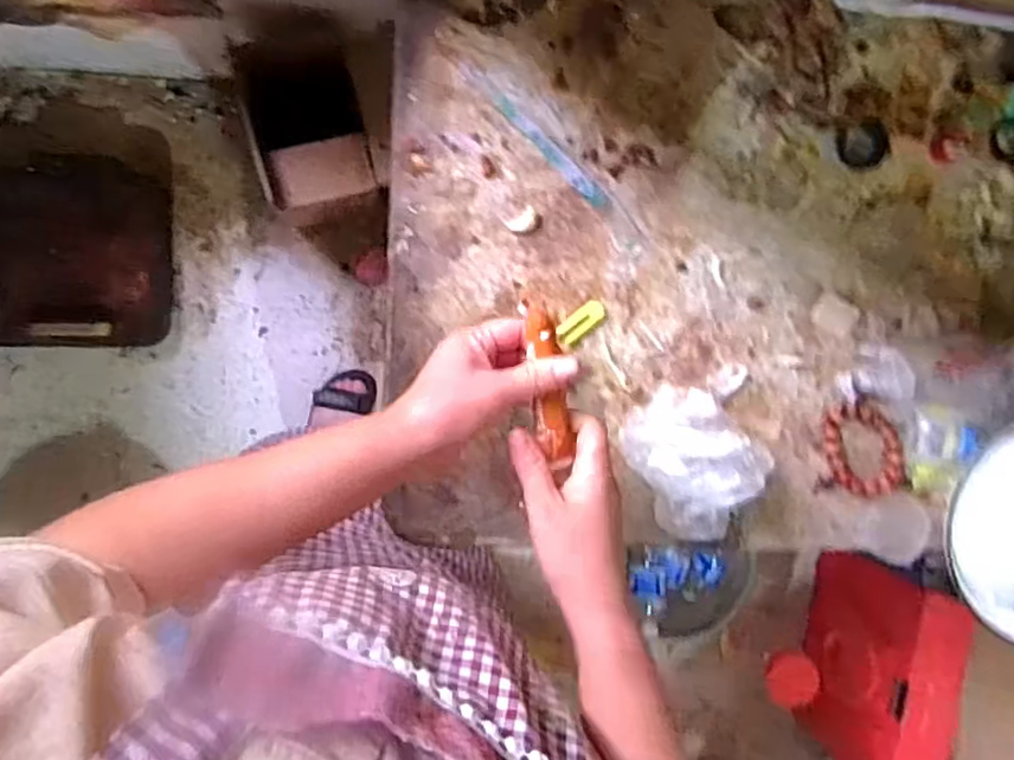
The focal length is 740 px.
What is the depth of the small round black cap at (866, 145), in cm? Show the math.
Edges: (834, 145), (891, 145)
True span ≈ 4.8 cm
Span in the image = 891 − 834 = 57 px
Distance = focal length × true span ÷ span in the image = 740 × 4.8 ÷ 57 = 62.3 cm
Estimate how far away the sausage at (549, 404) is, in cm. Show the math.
Edges: (540, 300), (560, 478)
True span ≈ 11.2 cm
Span in the image = √((560 − 540)² + (478 − 300)²) = 179 px
Distance = focal length × true span ÷ span in the image = 740 × 11.2 ÷ 179 = 46.3 cm
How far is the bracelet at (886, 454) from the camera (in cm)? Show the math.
Edges: (865, 397), (865, 499)
True span ≈ 9.0 cm
Span in the image = 499 − 397 = 102 px
Distance = focal length × true span ÷ span in the image = 740 × 9.0 ÷ 102 = 65.3 cm
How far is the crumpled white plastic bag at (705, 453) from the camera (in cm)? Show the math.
Edges: (634, 407), (739, 514)
True span ≈ 12.5 cm
Span in the image = √((739 − 634)² + (514 − 407)²) = 150 px
Distance = focal length × true span ÷ span in the image = 740 × 12.5 ÷ 150 = 61.7 cm
